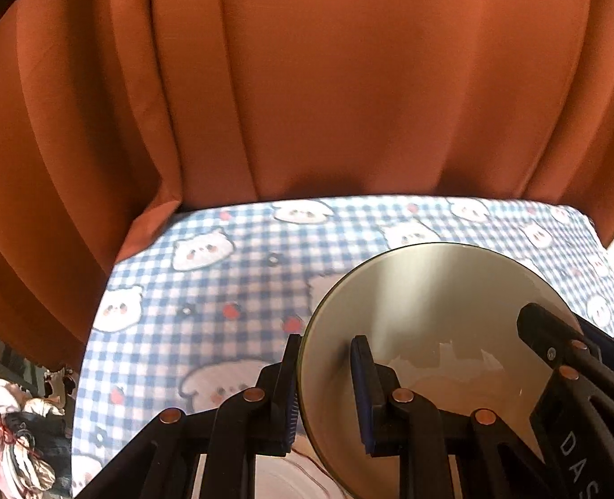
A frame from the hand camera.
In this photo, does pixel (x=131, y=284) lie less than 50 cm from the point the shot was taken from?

Yes

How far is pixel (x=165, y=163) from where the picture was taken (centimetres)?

34 cm

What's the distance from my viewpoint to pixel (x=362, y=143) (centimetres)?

42 cm

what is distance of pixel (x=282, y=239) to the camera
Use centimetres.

42 cm

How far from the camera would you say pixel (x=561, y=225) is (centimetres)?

48 cm

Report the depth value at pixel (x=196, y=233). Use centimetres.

43 cm

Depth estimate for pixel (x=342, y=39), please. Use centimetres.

28 cm

